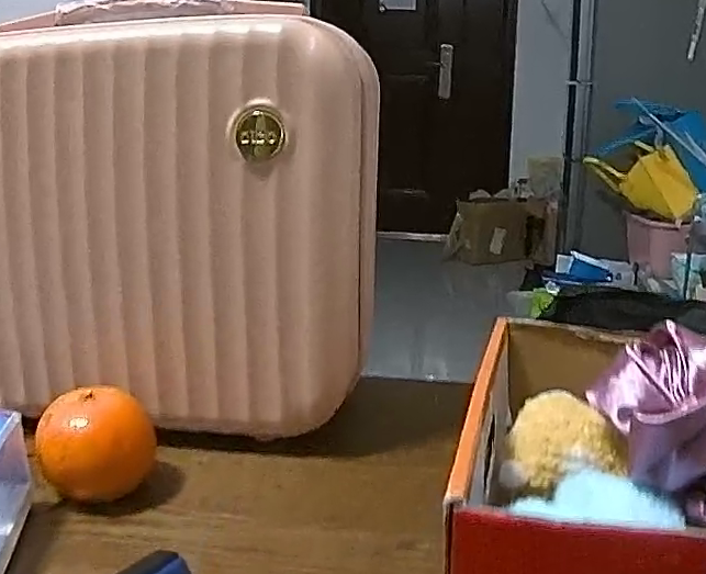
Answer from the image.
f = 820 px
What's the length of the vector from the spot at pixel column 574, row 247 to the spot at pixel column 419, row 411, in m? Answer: As the crow flies, the spot at pixel column 574, row 247 to the spot at pixel column 419, row 411 is 2.656 m.
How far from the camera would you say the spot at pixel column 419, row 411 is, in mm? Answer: In camera coordinates, the spot at pixel column 419, row 411 has a depth of 520 mm.
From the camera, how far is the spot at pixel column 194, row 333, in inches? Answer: From the viewpoint of this photo, the spot at pixel column 194, row 333 is 17.4 in away.
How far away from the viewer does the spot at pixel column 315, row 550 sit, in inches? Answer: The spot at pixel column 315, row 550 appears at a camera distance of 14.3 in.
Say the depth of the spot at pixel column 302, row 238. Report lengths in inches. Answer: Measured from the camera, the spot at pixel column 302, row 238 is 16.6 in away.
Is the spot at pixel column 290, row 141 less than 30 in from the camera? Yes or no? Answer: yes
